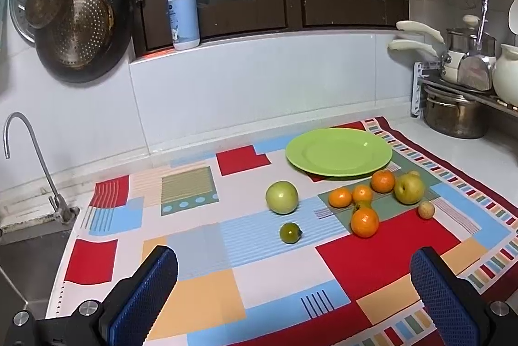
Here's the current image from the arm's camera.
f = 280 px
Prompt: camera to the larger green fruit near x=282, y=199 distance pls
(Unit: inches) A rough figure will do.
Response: About 16 inches

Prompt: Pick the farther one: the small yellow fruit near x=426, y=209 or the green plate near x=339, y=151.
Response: The green plate

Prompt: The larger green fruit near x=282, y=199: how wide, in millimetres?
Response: About 48 millimetres

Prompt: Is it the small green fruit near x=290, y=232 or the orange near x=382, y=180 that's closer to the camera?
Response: The small green fruit

